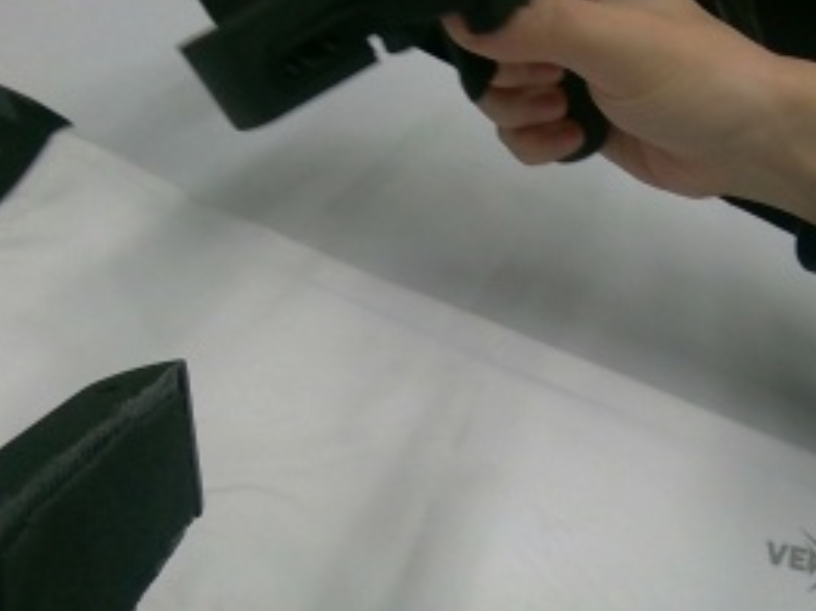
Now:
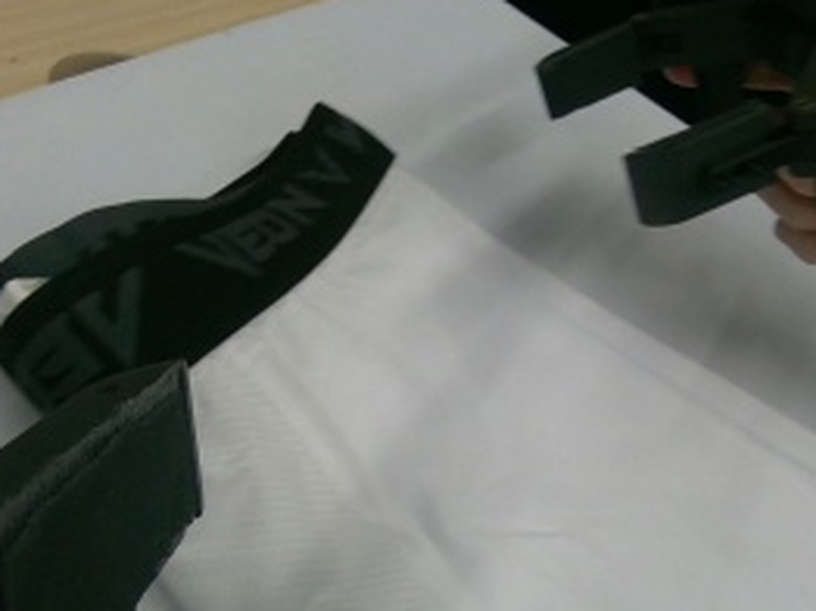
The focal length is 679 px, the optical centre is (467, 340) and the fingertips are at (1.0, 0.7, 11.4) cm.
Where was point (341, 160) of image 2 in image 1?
out of view
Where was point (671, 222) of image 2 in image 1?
[261, 122]
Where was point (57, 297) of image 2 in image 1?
out of view
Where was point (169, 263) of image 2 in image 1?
out of view
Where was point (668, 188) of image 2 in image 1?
[240, 82]
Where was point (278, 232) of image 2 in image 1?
out of view
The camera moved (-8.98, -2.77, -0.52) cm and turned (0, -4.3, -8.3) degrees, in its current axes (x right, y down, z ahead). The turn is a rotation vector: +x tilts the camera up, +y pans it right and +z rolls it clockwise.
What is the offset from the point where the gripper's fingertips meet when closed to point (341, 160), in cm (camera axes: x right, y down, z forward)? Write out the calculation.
Match in image 1: out of view, so can't triangulate
Depth by eye ≈ 25.0 cm
Right of the camera = (x - centre x) × depth / focal length = (341 - 467) × 25.0 / 679 = -4.6 cm
Down from the camera = (y - centre y) × depth / focal length = (160 - 340) × 25.0 / 679 = -6.6 cm
From the fingertips = (right, down, depth) - fingertips = (-4.6, -6.6, 25.0) - (1.0, 0.7, 11.4) = (-5.6, -7.3, 13.6) cm
Is that point where the fingertips would close? no
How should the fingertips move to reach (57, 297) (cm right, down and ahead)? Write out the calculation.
Match in image 1: out of view, so can't triangulate
Depth by eye ≈ 15.7 cm
Right of the camera = (x - centre x) × depth / focal length = (57 - 467) × 15.7 / 679 = -9.5 cm
Down from the camera = (y - centre y) × depth / focal length = (297 - 340) × 15.7 / 679 = -1.0 cm
From the fingertips = (right, down, depth) - fingertips = (-9.5, -1.0, 15.7) - (1.0, 0.7, 11.4) = (-10.5, -1.7, 4.3) cm
Is that point where the fingertips would close? no
